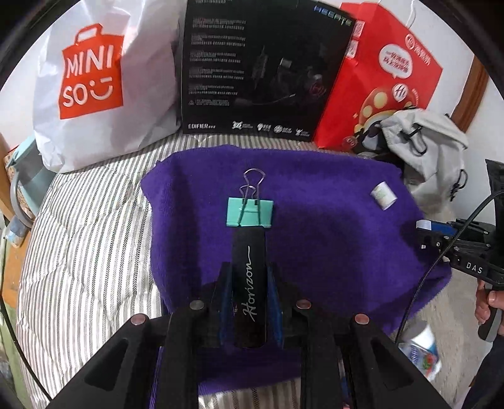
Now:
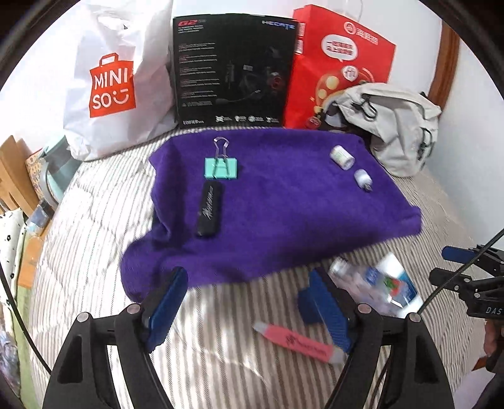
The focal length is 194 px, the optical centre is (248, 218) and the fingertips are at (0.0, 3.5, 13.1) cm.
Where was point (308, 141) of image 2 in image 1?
[347, 170]
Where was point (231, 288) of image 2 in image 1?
[254, 392]
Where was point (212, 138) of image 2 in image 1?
[233, 161]
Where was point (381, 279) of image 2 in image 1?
[420, 360]
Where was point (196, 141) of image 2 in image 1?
[211, 163]
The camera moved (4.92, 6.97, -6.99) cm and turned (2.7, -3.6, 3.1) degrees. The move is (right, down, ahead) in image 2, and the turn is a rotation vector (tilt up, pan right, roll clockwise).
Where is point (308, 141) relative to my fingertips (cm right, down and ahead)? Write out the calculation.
Match in image 1: (347, 170)
Lens distortion: too large to triangulate
Depth: about 30.2 cm
Right of the camera: about 10.1 cm
Down from the camera: about -13.2 cm
Offset = (right, down, depth) - fingertips = (10.1, -13.2, 30.2) - (0.0, 3.5, 13.1) = (10.1, -16.7, 17.1) cm
Would the fingertips close on that exact spot? no
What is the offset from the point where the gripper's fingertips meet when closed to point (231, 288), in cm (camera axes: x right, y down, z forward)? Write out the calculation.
Match in image 1: (254, 392)
Lens distortion: too large to triangulate
Depth: about 17.3 cm
Right of the camera: about -1.7 cm
Down from the camera: about 6.6 cm
Offset = (right, down, depth) - fingertips = (-1.7, 6.6, 17.3) - (0.0, 3.5, 13.1) = (-1.7, 3.1, 4.2) cm
Would the fingertips close on that exact spot? no
